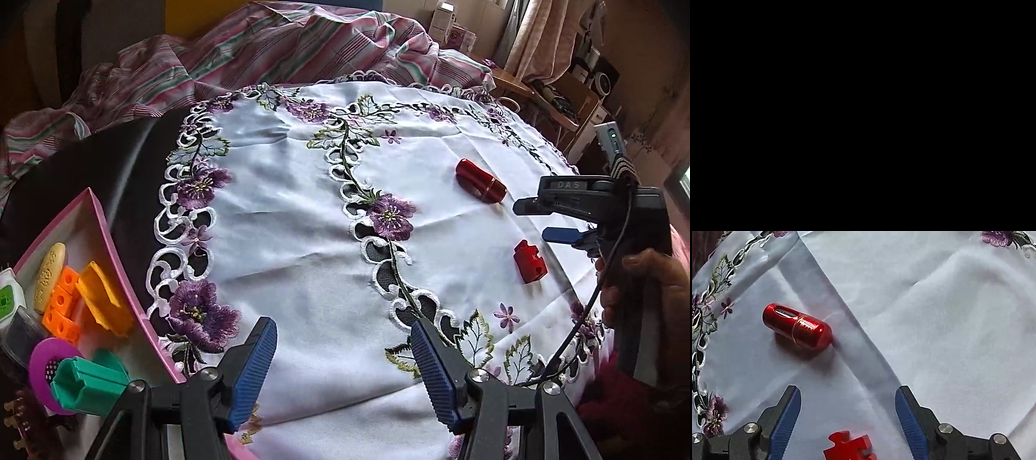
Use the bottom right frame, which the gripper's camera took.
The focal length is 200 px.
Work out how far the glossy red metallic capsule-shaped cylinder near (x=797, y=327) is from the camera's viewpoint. 15.5 centimetres.
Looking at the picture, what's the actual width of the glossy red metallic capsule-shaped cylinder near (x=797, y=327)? 2.5 centimetres.
